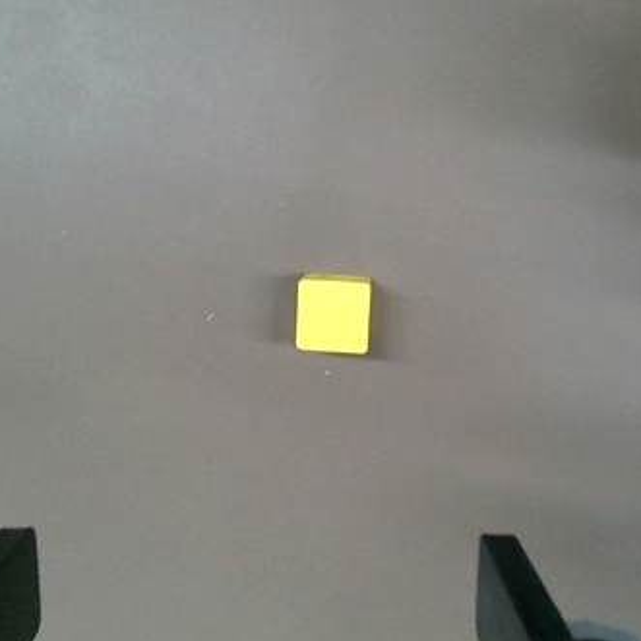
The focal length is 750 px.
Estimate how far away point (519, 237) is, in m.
0.552
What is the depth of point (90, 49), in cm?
56.4
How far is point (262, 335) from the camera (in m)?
0.575
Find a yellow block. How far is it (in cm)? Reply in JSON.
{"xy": [334, 301], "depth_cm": 52.1}
